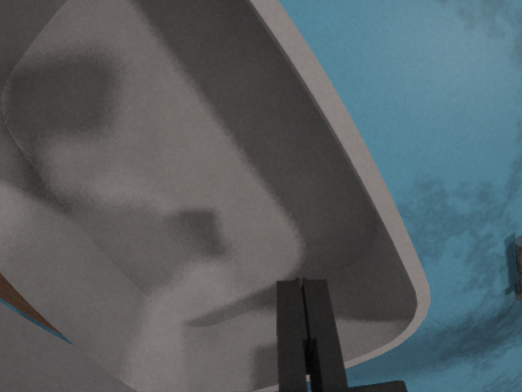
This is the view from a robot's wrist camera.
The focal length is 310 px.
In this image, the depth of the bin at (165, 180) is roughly 14.7 cm.
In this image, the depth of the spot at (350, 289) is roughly 14.9 cm.
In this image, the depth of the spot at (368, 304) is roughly 13.4 cm.
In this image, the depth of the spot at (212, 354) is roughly 16.6 cm.
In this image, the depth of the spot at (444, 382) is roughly 23.2 cm.
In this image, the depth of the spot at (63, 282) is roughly 13.3 cm.
